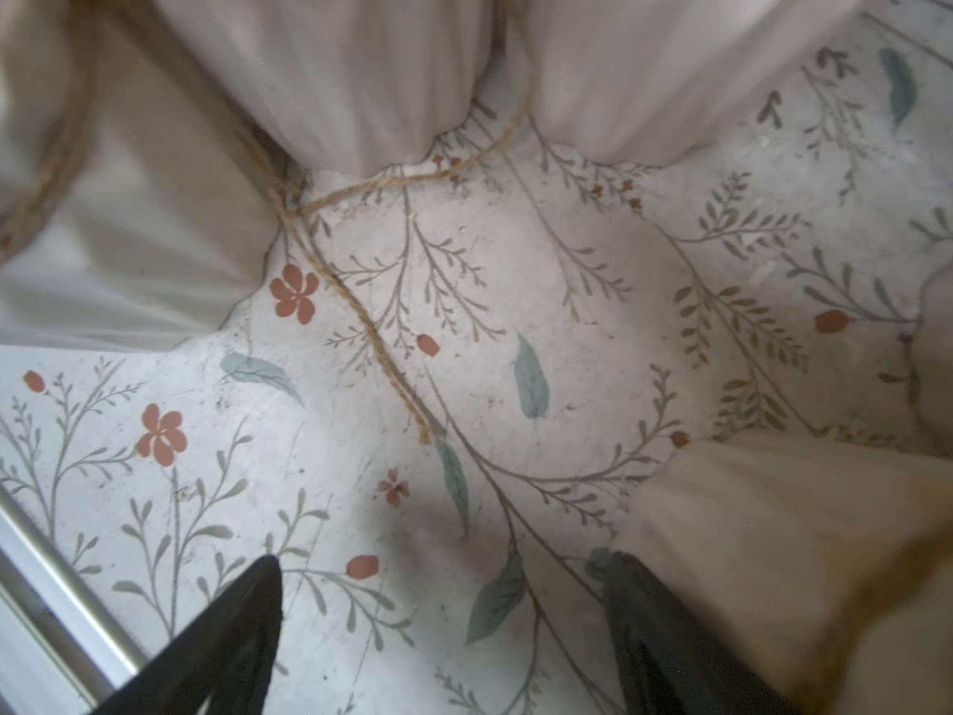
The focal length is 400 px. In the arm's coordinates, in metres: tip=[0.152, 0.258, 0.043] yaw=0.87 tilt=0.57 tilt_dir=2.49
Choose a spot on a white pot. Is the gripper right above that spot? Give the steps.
White pot: pixel (141, 264)
Where the gripper would land: (459, 529)
Error right in the picture ≈ -0.076 m
Error up in the picture ≈ 0.070 m
Picture right, in the arm's axes = (cos(yaw), sin(yaw)) = (cos(0.87), sin(0.87)) = (0.645, 0.764)
Picture up, in the arm's axes = (-sin(yaw), cos(yaw)) = (-0.764, 0.645)
Move = error right * picture right + error up * picture up = -0.076 * (0.645, 0.764) + 0.070 * (-0.764, 0.645) = (-0.103, -0.013) m
Target = tip + move = (0.152, 0.258) + (-0.103, -0.013) = (0.049, 0.245) m
Distance to move = sqrt((-0.103)^2 + (-0.013)^2) = 0.104 m
Lined up (within 0.02 m)? 0.104 >= 0.02, so no
